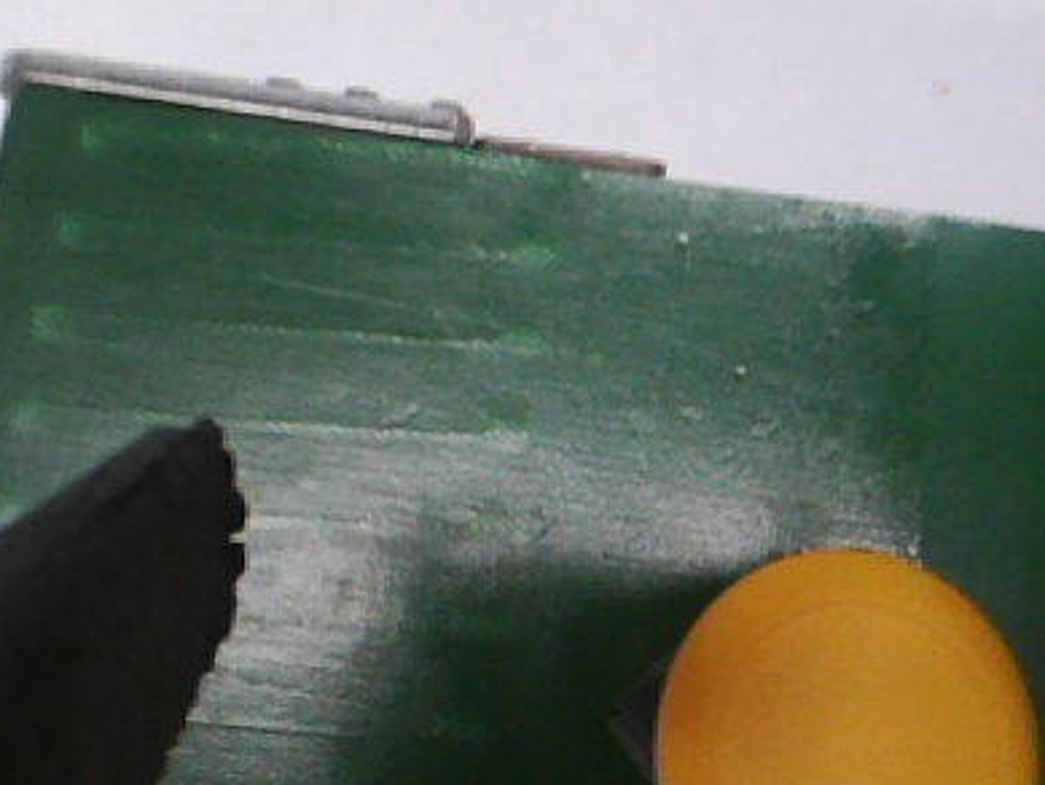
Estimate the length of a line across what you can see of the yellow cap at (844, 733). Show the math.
True size ~ 3.8 cm
Opposite edges: (659, 733), (1035, 733)
Apparent size = 1035 - 659 = 376 px
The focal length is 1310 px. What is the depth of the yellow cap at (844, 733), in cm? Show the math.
Distance from the camera = focal length * true size / apparent size = 1310 * 3.8 / 376 = 13.2 cm
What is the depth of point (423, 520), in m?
0.203
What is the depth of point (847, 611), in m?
0.137
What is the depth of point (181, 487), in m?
0.102
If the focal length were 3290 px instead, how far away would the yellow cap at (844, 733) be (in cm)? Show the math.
Distance from the camera = focal length * true size / apparent size = 3290 * 3.8 / 376 = 33.2 cm
